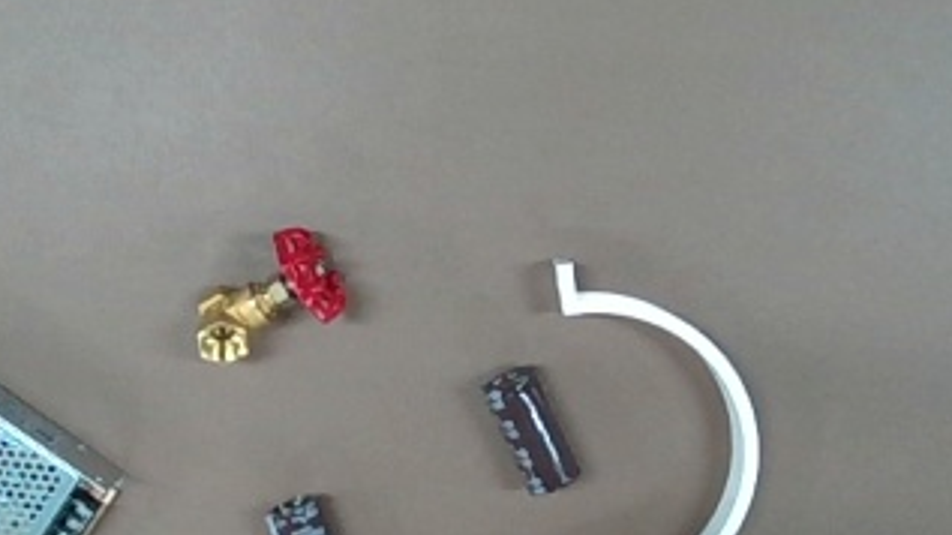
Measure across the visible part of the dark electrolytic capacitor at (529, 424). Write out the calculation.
Physical size: about 6.5 cm
Endpoints: (507, 372), (556, 488)
Size in pixels = sqrt((556 - 507)^2 + (488 - 372)^2) = 126 px
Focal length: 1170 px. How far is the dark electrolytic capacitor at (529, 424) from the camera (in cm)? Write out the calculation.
Distance from the camera = focal length * physical size / size in pixels = 1170 * 6.5 / 126 = 60.4 cm
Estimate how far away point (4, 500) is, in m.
0.600
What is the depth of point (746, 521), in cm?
61.5
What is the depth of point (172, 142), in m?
0.593
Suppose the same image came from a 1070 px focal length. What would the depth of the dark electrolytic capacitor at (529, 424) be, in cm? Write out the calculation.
Distance from the camera = focal length * physical size / size in pixels = 1070 * 6.5 / 126 = 55.2 cm
